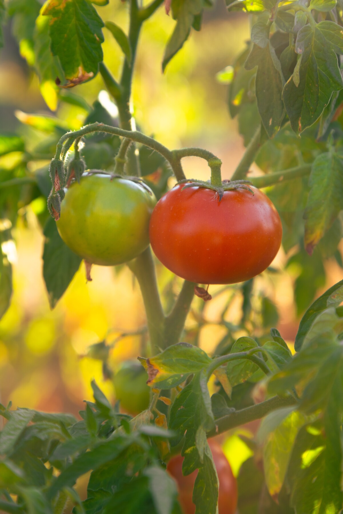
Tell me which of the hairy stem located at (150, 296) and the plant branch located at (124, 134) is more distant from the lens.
hairy stem
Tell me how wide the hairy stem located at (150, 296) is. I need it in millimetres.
11
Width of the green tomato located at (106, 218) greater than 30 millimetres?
Yes.
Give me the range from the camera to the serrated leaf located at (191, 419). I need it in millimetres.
371
